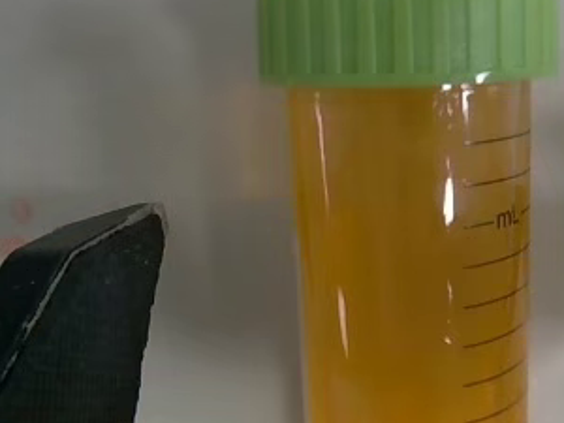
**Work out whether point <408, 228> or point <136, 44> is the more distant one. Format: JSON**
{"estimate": "point <136, 44>"}

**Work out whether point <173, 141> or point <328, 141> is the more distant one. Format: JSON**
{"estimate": "point <173, 141>"}

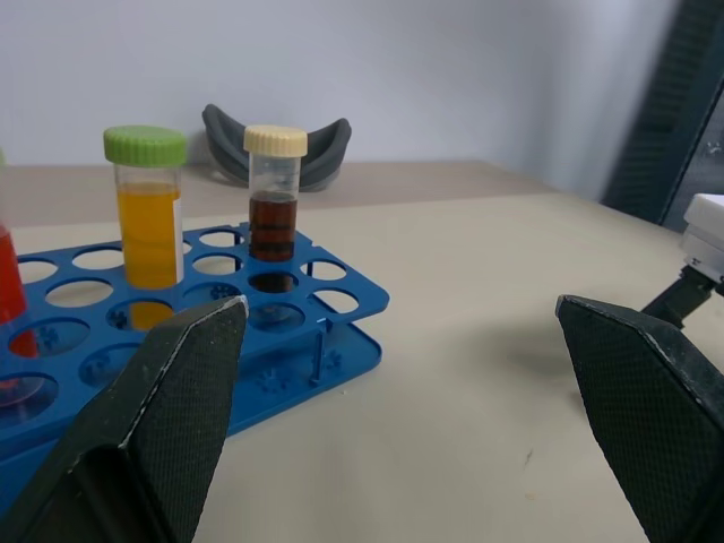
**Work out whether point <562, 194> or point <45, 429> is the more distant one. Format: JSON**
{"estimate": "point <562, 194>"}

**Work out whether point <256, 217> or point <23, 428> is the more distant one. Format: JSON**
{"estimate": "point <256, 217>"}

